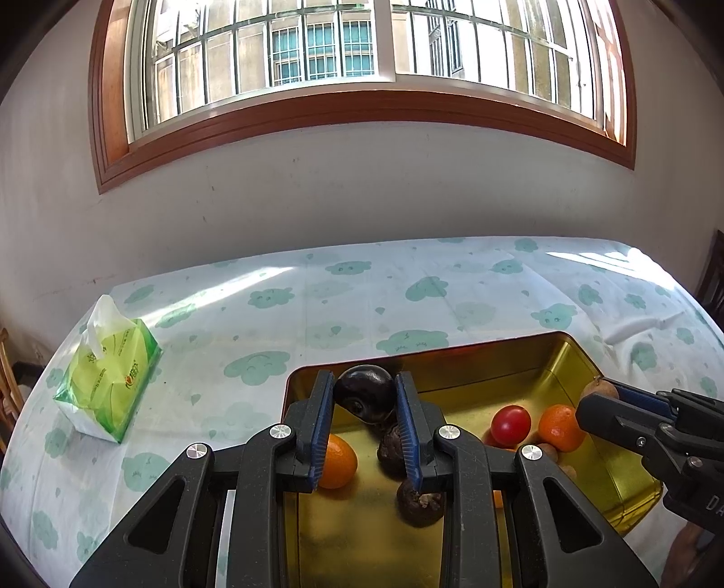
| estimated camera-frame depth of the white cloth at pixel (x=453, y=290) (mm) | 351 |
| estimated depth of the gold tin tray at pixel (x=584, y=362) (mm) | 173 |
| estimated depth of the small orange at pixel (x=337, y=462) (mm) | 151 |
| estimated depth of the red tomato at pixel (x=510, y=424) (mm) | 162 |
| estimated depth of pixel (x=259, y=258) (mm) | 459 |
